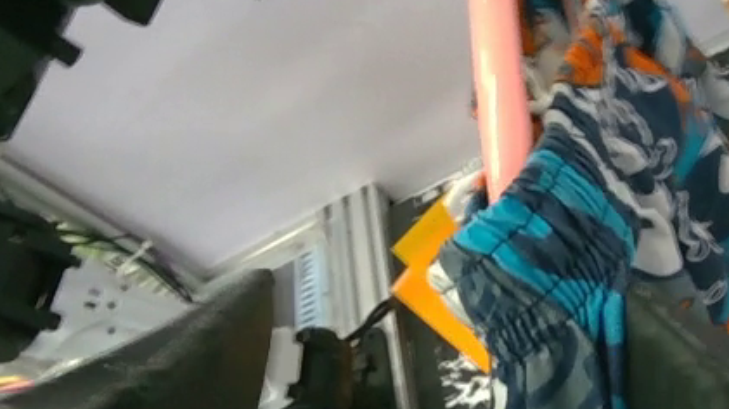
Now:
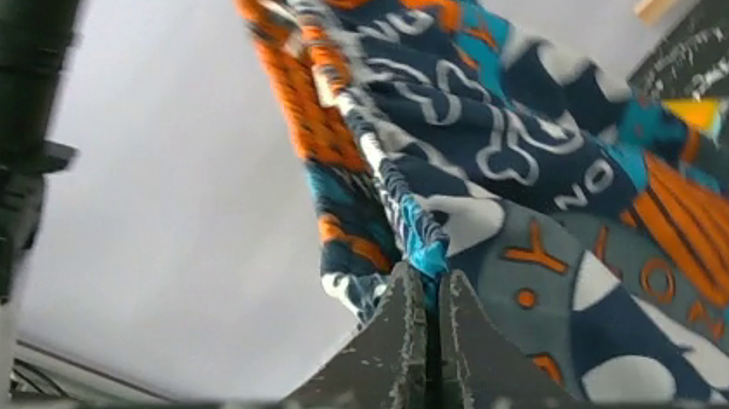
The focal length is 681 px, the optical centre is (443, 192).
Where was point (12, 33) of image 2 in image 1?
moved
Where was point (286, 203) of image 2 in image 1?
[289, 78]
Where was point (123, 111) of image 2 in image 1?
out of view
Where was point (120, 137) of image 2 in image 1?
out of view
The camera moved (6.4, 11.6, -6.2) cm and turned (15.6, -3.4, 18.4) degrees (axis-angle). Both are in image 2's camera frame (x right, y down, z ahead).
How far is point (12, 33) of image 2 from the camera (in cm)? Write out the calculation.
Same point in image 1: it moved, so can't triangulate
Depth by eye ≈ 32.6 cm
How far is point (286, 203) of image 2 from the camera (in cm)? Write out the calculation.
Same point in image 1: (289, 78)
Lens distortion: small
With the camera's turn undone = (289, 78) rotated by (-15.6, 3.4, -18.4) degrees = (332, 309)
Shift in y = 309 - 203 = 106 px
Pixels from centre = 309 - 192 = 117 px
Depth = (focal length × move down - pixels from centre × move ahead) / shift = (681 × 11.6 - 117 × (-6.2)) / 106 = (7899.6 - (-725.4)) / 106 = 8625 / 106 = 81.4 cm
